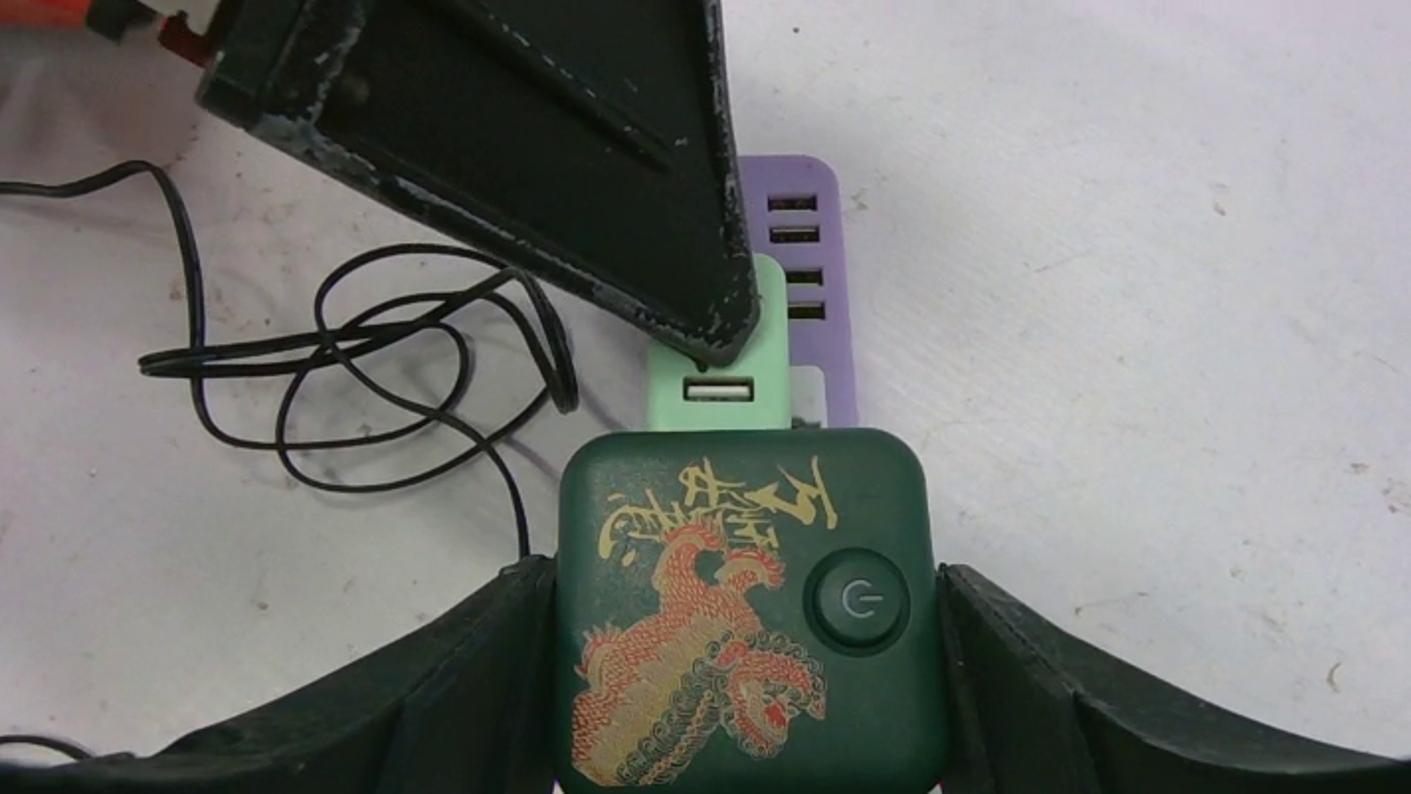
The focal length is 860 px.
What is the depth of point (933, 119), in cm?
26.6
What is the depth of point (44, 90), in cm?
26.0
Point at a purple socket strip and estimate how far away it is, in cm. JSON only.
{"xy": [790, 185], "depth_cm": 22.0}
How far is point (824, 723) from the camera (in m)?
0.12
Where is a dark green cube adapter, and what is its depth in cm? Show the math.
Pixel: (749, 695)
Edge pixels: (558, 627), (934, 618)
Size in the image = sqrt((934 - 558)^2 + (627 - 618)^2) = 376 px
Physical size ≈ 5.4 cm
Depth = focal length * physical size / size in the image = 860 * 5.4 / 376 = 12.4 cm
